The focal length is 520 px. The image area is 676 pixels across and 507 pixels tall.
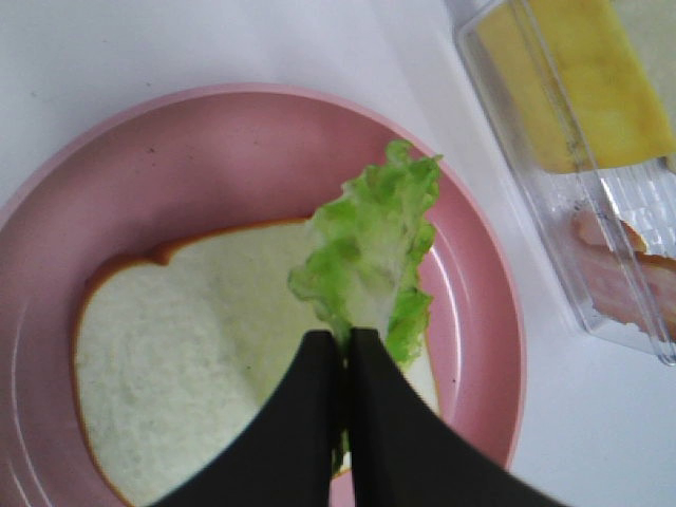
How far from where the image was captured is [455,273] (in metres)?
0.232

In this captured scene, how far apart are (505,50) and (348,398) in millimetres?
187

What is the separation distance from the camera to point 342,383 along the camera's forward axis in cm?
11.0

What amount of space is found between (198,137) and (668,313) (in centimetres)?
20.5

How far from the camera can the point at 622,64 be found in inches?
7.53

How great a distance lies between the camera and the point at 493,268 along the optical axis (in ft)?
0.734

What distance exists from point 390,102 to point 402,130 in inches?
1.77

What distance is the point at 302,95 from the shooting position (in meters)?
0.190

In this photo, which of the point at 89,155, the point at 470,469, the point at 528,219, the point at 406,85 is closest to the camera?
the point at 470,469

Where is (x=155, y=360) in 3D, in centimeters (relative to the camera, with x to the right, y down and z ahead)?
(-6.0, 4.3, 17.4)

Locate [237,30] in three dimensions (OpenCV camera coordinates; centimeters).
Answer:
(-4.1, -8.3, 21.7)

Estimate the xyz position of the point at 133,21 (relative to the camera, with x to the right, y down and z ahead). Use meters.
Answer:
(-0.077, -0.080, 0.201)

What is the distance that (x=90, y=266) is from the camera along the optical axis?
183 mm

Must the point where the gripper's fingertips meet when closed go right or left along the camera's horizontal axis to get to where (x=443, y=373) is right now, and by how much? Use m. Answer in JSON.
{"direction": "right", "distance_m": 0.048}

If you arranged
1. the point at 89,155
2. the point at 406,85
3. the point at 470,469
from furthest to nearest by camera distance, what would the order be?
the point at 406,85 → the point at 89,155 → the point at 470,469

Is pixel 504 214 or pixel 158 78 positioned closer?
pixel 158 78

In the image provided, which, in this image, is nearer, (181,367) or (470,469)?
(470,469)

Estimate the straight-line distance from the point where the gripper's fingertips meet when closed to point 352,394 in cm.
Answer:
2.0

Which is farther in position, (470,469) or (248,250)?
(248,250)

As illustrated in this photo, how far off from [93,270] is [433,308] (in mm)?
140

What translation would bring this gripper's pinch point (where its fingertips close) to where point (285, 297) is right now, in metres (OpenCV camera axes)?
(-0.018, -0.007, 0.068)

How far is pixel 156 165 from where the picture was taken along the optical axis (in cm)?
19.2

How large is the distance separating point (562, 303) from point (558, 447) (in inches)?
2.89

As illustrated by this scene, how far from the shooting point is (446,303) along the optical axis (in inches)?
9.23

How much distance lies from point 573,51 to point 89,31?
0.184 metres

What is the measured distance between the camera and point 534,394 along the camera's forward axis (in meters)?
0.267

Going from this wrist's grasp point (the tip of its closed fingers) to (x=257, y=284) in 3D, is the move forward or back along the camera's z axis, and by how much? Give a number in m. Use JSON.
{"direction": "forward", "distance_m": 0.065}
